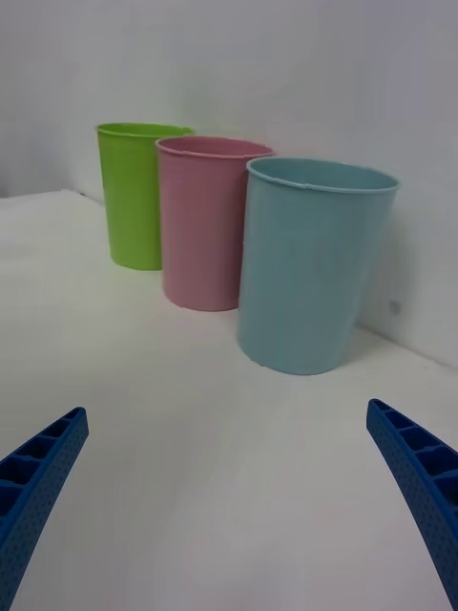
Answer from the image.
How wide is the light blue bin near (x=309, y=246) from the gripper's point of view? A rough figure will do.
Somewhere near 14 centimeters.
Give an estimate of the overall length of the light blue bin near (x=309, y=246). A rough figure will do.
It comes to about 27 centimeters.
